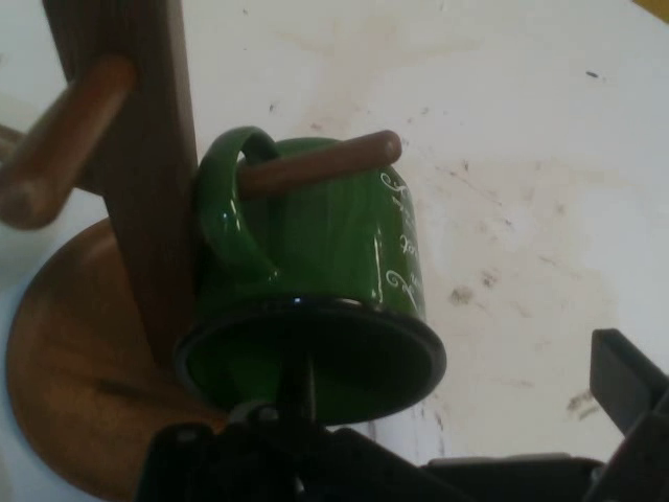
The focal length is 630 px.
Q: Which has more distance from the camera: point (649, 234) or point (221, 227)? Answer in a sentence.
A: Point (649, 234) is farther.
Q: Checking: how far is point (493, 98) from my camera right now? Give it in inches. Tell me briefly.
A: Roughly 16.3 inches.
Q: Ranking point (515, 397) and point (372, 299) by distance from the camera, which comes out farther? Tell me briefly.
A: Point (515, 397), I'd say.
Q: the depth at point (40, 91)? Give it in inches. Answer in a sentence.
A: It's roughly 14.5 inches from the lens.
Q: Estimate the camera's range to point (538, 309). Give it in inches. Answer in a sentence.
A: It's roughly 13.5 inches from the lens.
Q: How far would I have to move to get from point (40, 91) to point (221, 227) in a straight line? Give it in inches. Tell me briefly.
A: Roughly 9.7 inches in a straight line.
